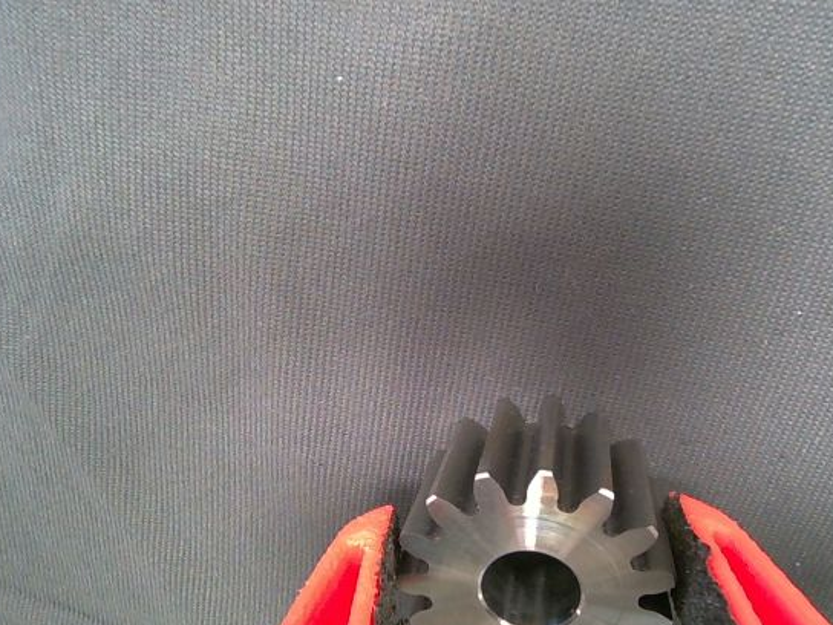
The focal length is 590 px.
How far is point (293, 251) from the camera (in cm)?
9.8
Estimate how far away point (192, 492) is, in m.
0.12
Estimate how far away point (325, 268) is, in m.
0.10
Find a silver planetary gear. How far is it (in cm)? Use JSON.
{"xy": [536, 547], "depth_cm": 8.1}
